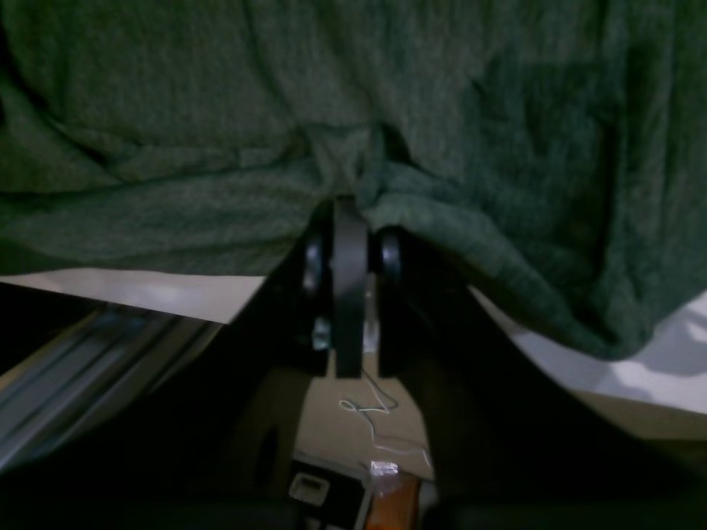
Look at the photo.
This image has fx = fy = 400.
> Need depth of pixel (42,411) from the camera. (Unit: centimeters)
The depth at pixel (42,411) is 26.3 cm.
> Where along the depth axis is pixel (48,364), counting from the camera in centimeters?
From where the picture was taken, pixel (48,364) is about 29.5 cm away.
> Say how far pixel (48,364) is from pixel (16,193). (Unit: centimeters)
A string stretched from pixel (48,364) to pixel (16,193) would measure 18.5 cm.
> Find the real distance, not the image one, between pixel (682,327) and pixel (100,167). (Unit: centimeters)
Going straight from pixel (682,327) to pixel (100,167) covers 21.0 cm.
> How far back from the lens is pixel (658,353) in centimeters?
Measured from the camera, pixel (658,353) is 13.9 cm away.
